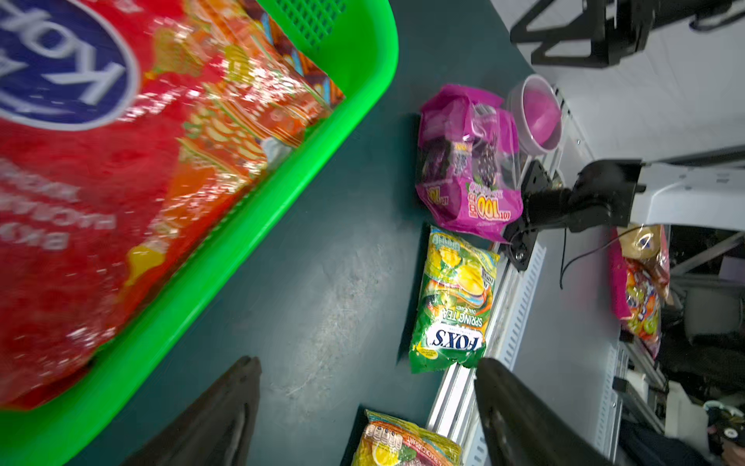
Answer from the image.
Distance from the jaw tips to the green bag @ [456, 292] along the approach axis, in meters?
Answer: That'd be 0.192 meters.
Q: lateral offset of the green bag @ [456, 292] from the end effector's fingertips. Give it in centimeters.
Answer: 10.8 centimeters to the right, roughly.
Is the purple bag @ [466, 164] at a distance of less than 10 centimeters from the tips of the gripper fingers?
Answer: no
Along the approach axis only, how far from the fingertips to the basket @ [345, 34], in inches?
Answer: The basket @ [345, 34] is 8.8 inches ahead.
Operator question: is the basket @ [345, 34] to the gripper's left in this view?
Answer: yes
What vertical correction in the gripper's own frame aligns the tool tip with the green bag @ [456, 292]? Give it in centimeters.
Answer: Go 12.6 centimeters down.
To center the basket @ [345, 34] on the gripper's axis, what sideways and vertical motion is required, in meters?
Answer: Go 0.021 meters to the left and 0.127 meters up.
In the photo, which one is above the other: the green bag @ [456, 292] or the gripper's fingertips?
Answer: The green bag @ [456, 292] appears above the gripper's fingertips in the photo.
